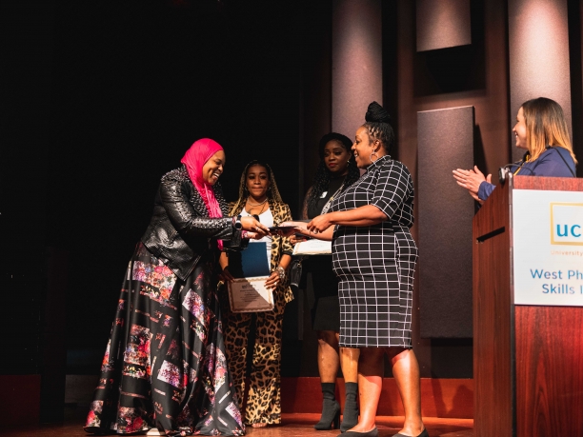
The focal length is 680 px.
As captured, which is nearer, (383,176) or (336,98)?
(383,176)

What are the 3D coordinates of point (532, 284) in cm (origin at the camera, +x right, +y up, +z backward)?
(80, -22, -225)

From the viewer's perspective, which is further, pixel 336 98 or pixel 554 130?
pixel 336 98

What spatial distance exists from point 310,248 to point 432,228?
1.01 m

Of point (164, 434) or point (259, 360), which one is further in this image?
point (259, 360)

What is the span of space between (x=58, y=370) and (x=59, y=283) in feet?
2.09

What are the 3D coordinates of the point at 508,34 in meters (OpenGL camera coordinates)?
(1.48, 1.26, -4.61)

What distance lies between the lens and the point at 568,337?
2.24 m

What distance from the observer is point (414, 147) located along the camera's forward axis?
16.1 feet

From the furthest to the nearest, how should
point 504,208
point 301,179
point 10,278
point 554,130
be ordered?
point 301,179 > point 10,278 > point 554,130 > point 504,208

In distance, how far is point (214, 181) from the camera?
395cm

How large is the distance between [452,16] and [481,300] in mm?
2536

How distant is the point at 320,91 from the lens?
525cm

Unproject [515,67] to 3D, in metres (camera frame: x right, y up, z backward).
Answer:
(1.47, 0.99, -4.42)

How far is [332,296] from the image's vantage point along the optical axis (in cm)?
409

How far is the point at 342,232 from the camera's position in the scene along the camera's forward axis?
3351mm

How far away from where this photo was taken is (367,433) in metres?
3.20

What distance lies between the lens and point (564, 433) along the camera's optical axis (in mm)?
2193

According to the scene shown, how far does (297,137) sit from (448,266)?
1527 mm

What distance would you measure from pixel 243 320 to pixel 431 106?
2035mm

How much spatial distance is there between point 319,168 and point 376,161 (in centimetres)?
109

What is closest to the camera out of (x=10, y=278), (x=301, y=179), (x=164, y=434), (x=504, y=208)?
(x=504, y=208)

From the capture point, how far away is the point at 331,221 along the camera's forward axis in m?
3.23
